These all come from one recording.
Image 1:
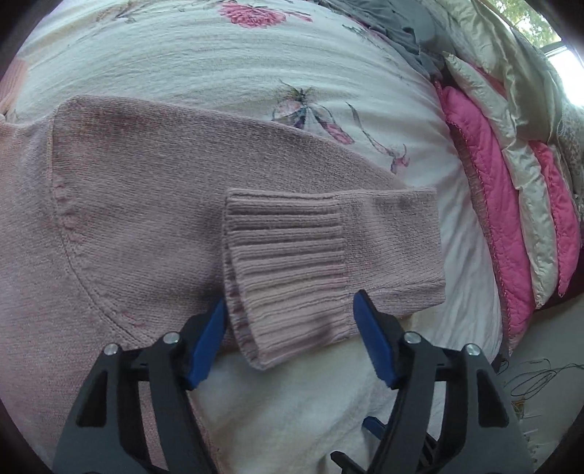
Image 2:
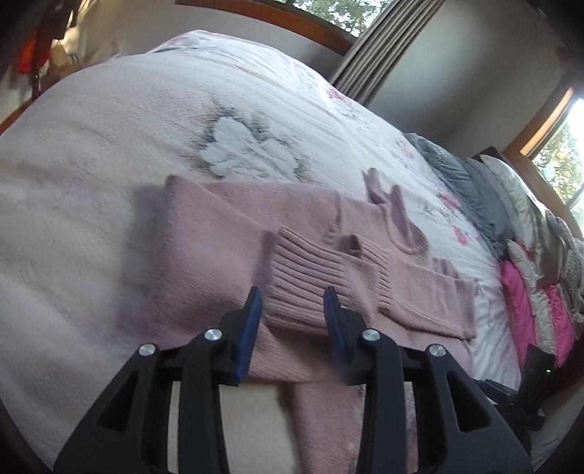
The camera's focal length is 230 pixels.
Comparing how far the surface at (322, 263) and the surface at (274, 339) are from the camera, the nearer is the surface at (274, 339).
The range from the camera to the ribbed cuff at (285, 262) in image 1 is 12.3 cm.
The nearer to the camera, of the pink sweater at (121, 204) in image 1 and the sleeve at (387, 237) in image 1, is the pink sweater.
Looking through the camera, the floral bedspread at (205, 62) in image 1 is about 12.2 cm away.
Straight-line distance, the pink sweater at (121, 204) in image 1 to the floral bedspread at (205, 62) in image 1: 12.3 cm.
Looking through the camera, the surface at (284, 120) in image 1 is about 14.2 cm away.
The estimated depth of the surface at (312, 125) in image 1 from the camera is 15.1 cm.
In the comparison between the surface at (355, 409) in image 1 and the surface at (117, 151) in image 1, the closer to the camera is the surface at (117, 151) in image 1.
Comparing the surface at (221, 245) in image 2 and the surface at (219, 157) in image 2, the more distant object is the surface at (219, 157) in image 2.
